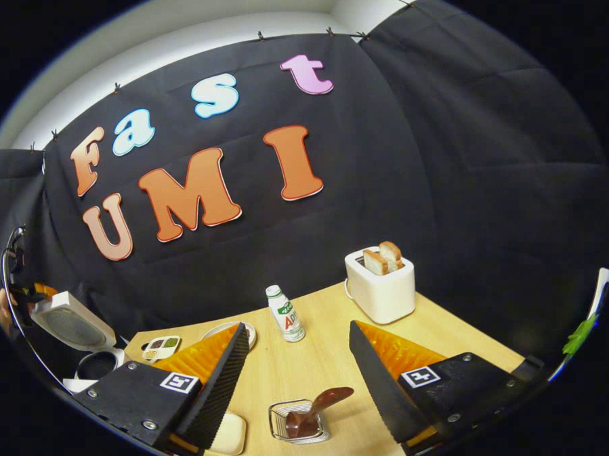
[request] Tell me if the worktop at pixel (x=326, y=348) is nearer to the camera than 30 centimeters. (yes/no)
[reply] no
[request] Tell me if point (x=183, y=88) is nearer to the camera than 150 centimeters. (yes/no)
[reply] yes
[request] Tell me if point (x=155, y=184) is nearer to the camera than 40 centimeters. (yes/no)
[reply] no
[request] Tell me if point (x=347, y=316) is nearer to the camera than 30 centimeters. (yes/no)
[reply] no
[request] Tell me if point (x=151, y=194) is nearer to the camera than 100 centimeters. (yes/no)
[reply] yes
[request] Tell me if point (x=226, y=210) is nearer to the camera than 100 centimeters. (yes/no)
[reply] yes
